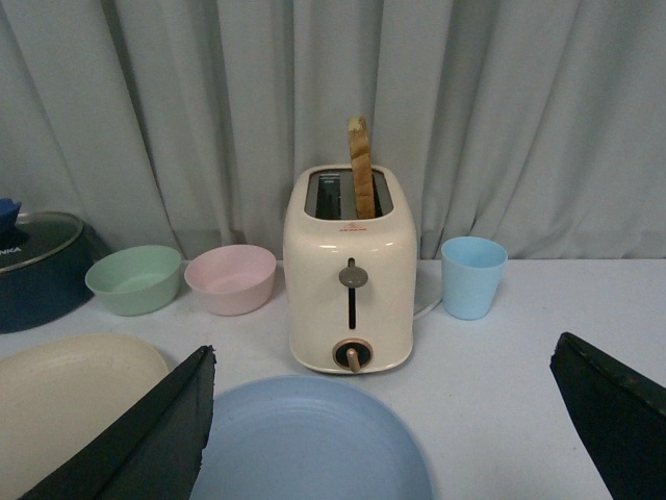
Query: Find the blue plate seen at x=297, y=436 in the image. Is the blue cup to the right or left of it?
1: left 2: right
Result: 2
Query: I need the blue plate seen at x=297, y=436 at the pot seen at x=45, y=250. Do I move it left or right in the picture?
1: left 2: right
Result: 1
Query: Would you say the blue cup is narrower than 6 inches?
1: Yes 2: No
Result: 1
Query: To be placed on the blue plate seen at x=297, y=436, does the blue cup have to go down or up in the frame?
1: up 2: down
Result: 2
Query: To reach the blue plate seen at x=297, y=436, which vertical direction in the picture must the pot seen at x=45, y=250 travel?
1: up 2: down
Result: 2
